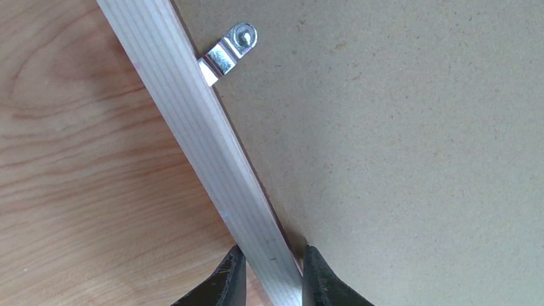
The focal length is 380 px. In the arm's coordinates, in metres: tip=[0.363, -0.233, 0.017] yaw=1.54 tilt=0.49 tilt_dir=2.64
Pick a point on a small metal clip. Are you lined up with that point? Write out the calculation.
Small metal clip: pixel (218, 62)
Going straight down, the gripper lands at: (274, 253)
Error right in the picture ≈ -0.018 m
Error up in the picture ≈ 0.071 m
Picture right, in the arm's axes = (cos(yaw), sin(yaw)) = (cos(1.54), sin(1.54)) = (0.031, 1.000)
Picture up, in the arm's axes = (-sin(yaw), cos(yaw)) = (-1.000, 0.031)
Move = error right × picture right + error up × picture up = -0.018 × (0.031, 1.000) + 0.071 × (-1.000, 0.031) = (-0.072, -0.016) m
Target = tip + move = (0.363, -0.233) + (-0.072, -0.016) = (0.291, -0.249) m
Distance to move = √((-0.072)² + (-0.016)²) = 0.074 m
Lined up (within 0.02 m)? 0.074 ≥ 0.02, so no
